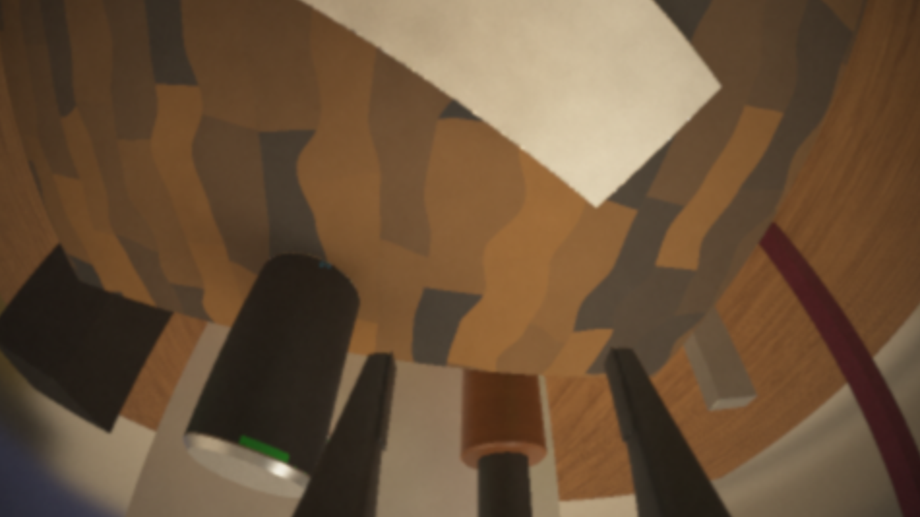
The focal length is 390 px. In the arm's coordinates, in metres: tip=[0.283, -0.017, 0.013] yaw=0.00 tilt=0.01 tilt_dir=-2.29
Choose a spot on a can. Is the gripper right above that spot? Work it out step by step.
Can: pixel (277, 376)
Spot straight below the gripper: (489, 179)
Gap right in the picture ≈ -0.091 m
Gap up in the picture ≈ -0.047 m
Picture right, in the arm's axes = (cos(yaw), sin(yaw)) = (cos(0.00), sin(0.00)) = (1.000, 0.000)
Picture up, in the arm's axes = (-sin(yaw), cos(yaw)) = (0.000, 1.000)
Move = gap right × picture right + gap up × picture up = -0.091 × (1.000, 0.000) + (-0.047) × (0.000, 1.000) = (-0.091, -0.047) m
Goal = tip + move = (0.283, -0.017) + (-0.091, -0.047) = (0.192, -0.064) m
Length of the move = √((-0.091)² + (-0.047)²) = 0.102 m
Lined up (within 0.02 m)? 0.102 ≥ 0.02, so no
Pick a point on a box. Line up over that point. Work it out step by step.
Box: pixel (490, 6)
Spot straight below the gripper: (489, 179)
Gap right in the picture ≈ -0.002 m
Gap up in the picture ≈ 0.081 m
Picture right, in the arm's axes = (cos(yaw), sin(yaw)) = (cos(0.00), sin(0.00)) = (1.000, 0.000)
Picture up, in the arm's axes = (-sin(yaw), cos(yaw)) = (0.000, 1.000)
Move = gap right × picture right + gap up × picture up = -0.002 × (1.000, 0.000) + 0.081 × (0.000, 1.000) = (-0.002, 0.081) m
Goal = tip + move = (0.283, -0.017) + (-0.002, 0.081) = (0.281, 0.064) m
Length of the move = √((-0.002)² + 0.081²) = 0.081 m
Lined up to begin with (within 0.02 m)? 0.081 ≥ 0.02, so no
